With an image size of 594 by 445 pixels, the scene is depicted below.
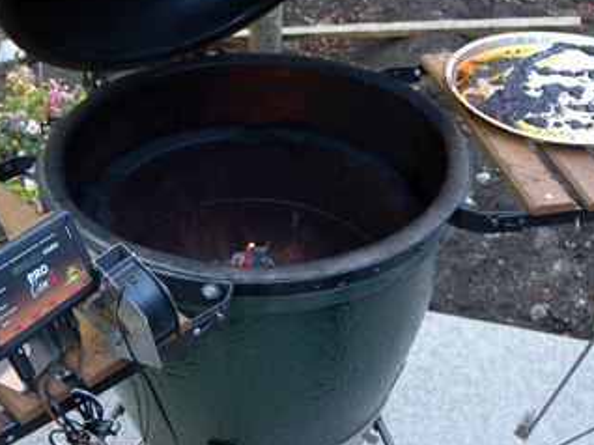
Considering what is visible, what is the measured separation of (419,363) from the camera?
266 centimetres

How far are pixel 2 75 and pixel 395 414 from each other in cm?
278

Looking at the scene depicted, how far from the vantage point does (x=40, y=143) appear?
8.94ft

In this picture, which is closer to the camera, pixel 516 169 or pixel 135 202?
pixel 516 169

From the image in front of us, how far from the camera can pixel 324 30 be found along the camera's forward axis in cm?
398

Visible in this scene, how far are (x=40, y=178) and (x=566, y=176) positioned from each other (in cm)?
107

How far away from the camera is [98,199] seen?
1.81m

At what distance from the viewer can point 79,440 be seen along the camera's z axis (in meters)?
1.16

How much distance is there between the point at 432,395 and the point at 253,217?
2.89ft

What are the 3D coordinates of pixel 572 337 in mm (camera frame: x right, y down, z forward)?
(1015, 422, 2969)

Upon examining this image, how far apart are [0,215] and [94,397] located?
51 centimetres

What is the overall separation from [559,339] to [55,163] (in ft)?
6.34

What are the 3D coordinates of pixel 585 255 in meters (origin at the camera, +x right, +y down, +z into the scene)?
(1.21, 0.13, 3.36)

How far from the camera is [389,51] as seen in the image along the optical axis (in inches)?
164

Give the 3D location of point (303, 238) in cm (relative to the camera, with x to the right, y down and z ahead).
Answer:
(2, 4, 221)

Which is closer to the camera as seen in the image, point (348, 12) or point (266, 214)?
point (266, 214)

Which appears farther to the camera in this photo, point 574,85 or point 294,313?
point 574,85

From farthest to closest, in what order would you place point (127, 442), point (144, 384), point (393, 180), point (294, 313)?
point (127, 442)
point (393, 180)
point (144, 384)
point (294, 313)

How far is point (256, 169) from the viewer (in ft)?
6.93

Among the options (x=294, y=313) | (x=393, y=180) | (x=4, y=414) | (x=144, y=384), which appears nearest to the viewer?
(x=4, y=414)

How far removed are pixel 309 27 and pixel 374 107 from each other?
90.2 inches

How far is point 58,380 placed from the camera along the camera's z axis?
3.72ft

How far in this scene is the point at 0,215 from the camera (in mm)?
1474
